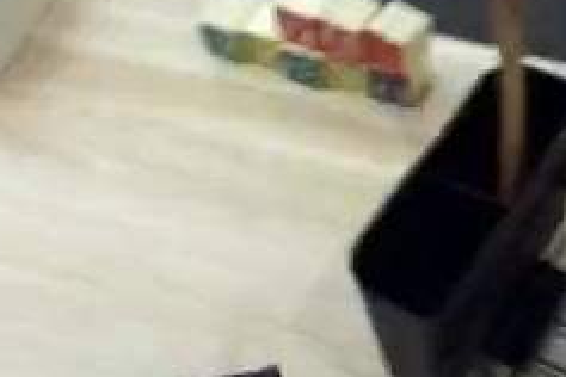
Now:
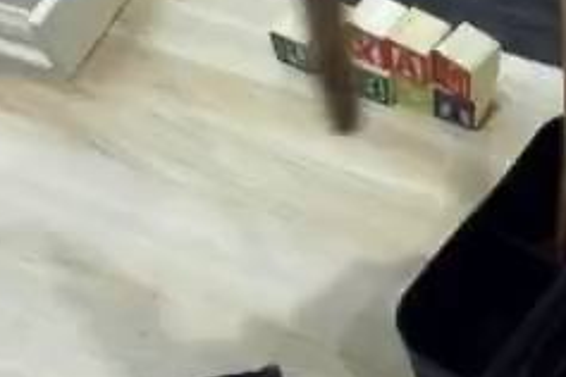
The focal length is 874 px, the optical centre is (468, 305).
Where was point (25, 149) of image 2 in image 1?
out of view
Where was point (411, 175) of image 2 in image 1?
[354, 154]
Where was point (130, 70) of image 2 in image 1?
[58, 70]
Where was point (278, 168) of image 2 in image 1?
[218, 155]
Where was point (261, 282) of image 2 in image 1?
[209, 266]
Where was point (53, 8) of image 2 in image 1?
out of view
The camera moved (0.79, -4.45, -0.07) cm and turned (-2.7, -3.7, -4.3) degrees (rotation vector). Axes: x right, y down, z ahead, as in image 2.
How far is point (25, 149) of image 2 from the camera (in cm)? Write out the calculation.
Match in image 1: out of view, so can't triangulate
Depth: about 57.3 cm
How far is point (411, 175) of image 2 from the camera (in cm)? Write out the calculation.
Match in image 1: (354, 154)
Lens distortion: small
Without the rotation = (354, 154) rotated by (2.7, 3.7, 4.3) degrees = (423, 106)
Shift in y = 106 - 175 = -69 px
Pixels from centre = 106 - 305 = -199 px
Depth = (focal length * move down - pixels from centre * move ahead) / shift = (874 * (-4.45) - (-199) * (-0.07)) / (-69) = (-3889.3 - 13.93) / (-69) = -3903.23 / (-69) = 56.6 cm
